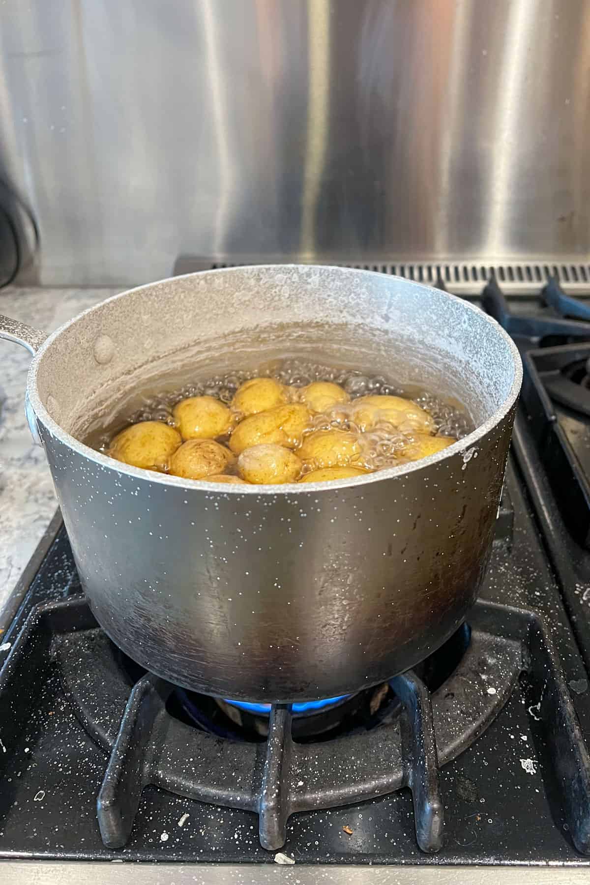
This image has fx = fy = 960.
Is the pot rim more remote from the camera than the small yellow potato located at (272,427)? no
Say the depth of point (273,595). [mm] 377
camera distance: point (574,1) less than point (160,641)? no
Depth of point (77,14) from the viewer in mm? 721
